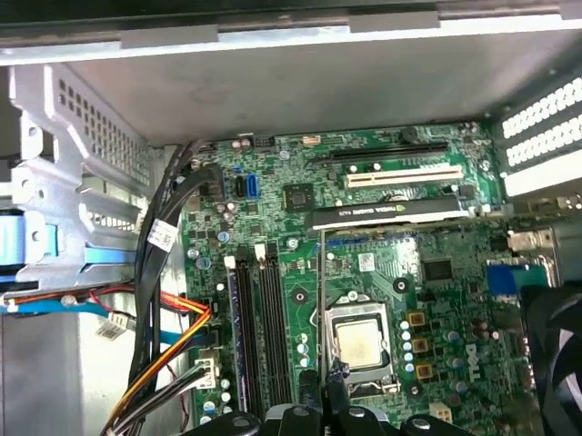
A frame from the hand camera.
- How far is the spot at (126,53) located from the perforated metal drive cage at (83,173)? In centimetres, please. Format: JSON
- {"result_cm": 7.3}
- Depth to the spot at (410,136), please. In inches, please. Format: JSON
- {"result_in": 10.6}
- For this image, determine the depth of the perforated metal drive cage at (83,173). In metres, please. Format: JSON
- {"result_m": 0.165}
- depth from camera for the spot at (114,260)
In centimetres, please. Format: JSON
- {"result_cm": 18.5}
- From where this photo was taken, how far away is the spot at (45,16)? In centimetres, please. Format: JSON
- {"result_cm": 10.9}
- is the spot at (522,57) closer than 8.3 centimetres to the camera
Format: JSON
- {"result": false}
